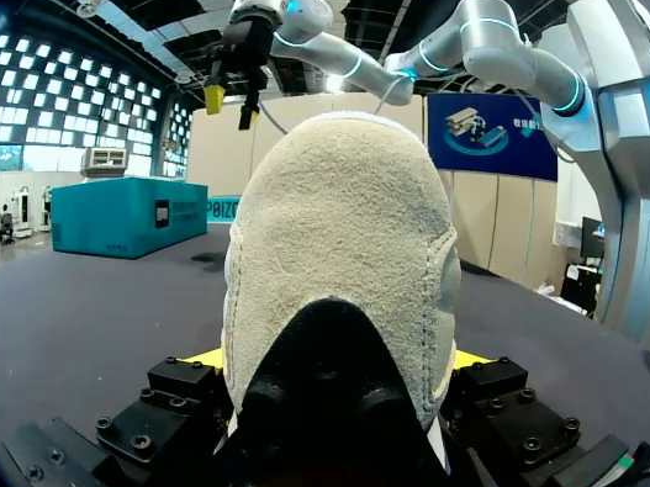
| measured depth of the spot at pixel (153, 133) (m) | 5.25 |
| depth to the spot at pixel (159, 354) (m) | 0.14 |
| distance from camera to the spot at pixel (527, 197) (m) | 1.94 |
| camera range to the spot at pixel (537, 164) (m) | 1.33 |
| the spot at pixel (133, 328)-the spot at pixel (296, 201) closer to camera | spot at pixel (296, 201) |
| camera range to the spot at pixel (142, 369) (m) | 0.12 |
